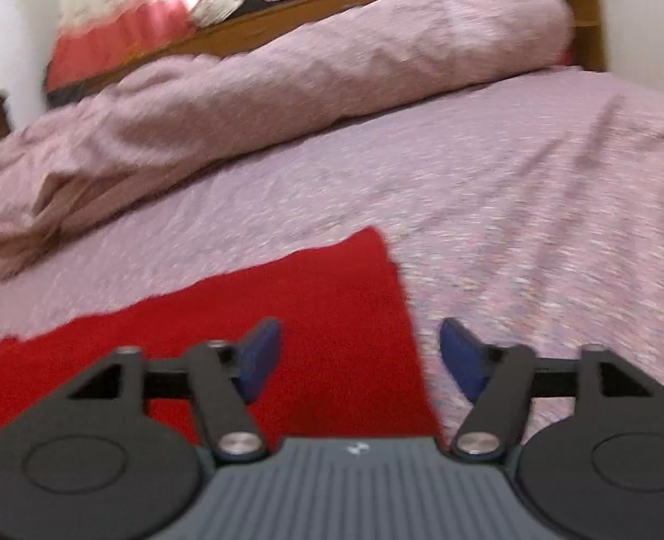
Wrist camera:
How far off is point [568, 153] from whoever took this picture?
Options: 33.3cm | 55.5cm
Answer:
33.3cm
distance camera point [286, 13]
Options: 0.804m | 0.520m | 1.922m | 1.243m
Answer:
1.922m
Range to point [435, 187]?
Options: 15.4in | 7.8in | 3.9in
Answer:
15.4in
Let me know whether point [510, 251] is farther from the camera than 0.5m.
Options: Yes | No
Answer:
No
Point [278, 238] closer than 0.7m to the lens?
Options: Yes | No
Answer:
Yes
